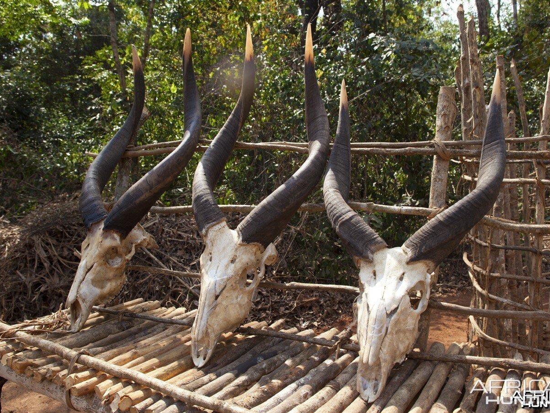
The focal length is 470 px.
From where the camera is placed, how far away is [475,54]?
3.71 m

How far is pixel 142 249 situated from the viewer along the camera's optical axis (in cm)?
623

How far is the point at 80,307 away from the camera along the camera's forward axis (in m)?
3.64

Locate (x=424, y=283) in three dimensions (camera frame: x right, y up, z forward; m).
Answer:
(0.79, -0.41, 2.50)

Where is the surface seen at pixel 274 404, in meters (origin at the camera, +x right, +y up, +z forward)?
(0.00, -1.03, 2.46)

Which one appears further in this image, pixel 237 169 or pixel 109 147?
pixel 237 169

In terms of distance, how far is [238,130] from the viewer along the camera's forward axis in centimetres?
379

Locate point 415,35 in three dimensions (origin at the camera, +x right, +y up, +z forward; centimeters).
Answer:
(224, 272, 747)

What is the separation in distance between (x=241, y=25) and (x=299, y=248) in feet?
12.5

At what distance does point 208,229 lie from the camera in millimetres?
3144

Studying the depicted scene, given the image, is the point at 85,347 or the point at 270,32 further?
the point at 270,32

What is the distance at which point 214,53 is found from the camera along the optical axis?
7980 mm

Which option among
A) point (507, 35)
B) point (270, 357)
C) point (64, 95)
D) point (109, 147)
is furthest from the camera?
point (64, 95)

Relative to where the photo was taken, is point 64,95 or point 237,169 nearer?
point 237,169

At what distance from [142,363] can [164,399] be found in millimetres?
452

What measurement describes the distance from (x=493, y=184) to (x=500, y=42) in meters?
6.07

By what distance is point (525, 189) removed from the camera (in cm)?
462

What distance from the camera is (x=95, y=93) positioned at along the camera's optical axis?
40.7ft

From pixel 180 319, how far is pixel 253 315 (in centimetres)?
225

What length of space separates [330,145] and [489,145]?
1144mm

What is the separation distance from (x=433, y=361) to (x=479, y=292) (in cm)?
137

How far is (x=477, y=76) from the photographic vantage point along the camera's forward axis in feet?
12.1

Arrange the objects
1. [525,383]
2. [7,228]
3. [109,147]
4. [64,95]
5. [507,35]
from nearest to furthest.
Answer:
[525,383], [109,147], [7,228], [507,35], [64,95]
